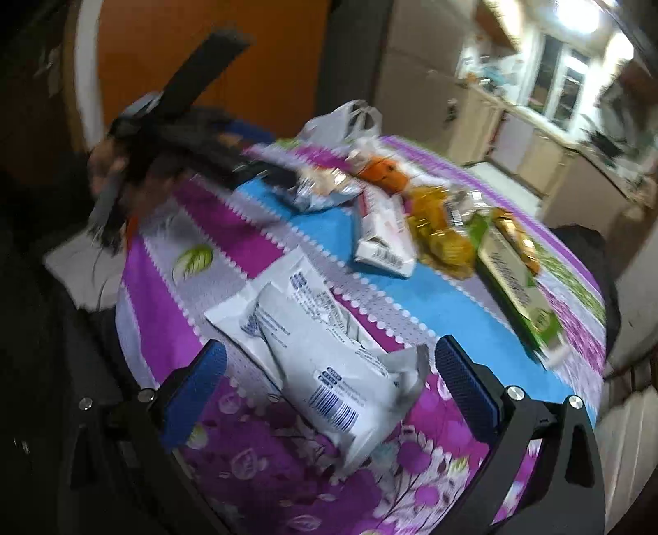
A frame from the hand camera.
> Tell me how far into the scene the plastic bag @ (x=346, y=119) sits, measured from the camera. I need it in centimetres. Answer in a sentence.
In this image, the depth of the plastic bag @ (x=346, y=119) is roughly 65.8 cm.
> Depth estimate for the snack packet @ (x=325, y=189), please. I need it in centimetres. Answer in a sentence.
In this image, the depth of the snack packet @ (x=325, y=189) is roughly 24.9 cm.
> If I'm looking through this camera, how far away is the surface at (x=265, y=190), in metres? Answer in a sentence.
Along the camera's viewing axis, the surface at (x=265, y=190) is 0.268 m out.
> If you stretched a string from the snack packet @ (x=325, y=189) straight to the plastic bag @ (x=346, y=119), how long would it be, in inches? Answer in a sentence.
Between the snack packet @ (x=325, y=189) and the plastic bag @ (x=346, y=119), the distance is 22.0 in.
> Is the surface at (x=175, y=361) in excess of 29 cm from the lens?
no
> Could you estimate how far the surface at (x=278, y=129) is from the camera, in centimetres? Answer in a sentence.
The surface at (x=278, y=129) sits 87.8 cm from the camera.
